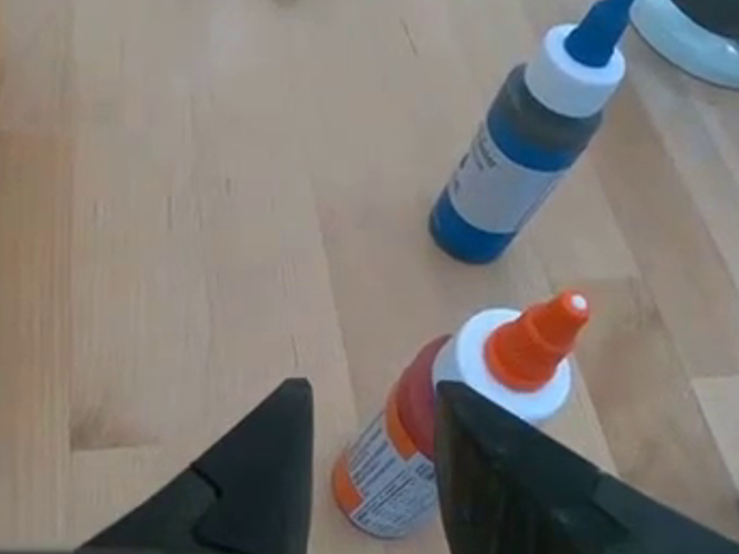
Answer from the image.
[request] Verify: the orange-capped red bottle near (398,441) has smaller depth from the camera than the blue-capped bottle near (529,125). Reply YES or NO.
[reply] YES
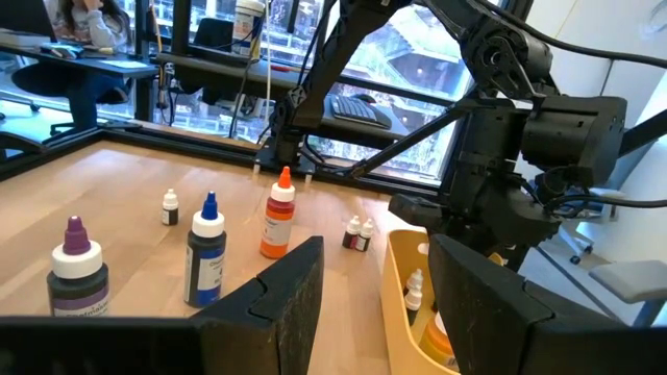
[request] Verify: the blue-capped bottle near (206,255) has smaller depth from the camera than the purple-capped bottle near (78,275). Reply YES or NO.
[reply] NO
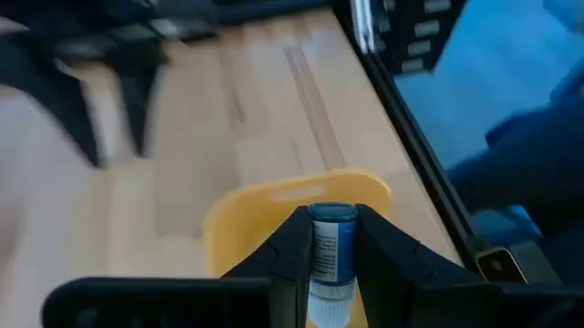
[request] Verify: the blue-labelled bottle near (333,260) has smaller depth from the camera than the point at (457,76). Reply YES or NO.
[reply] YES
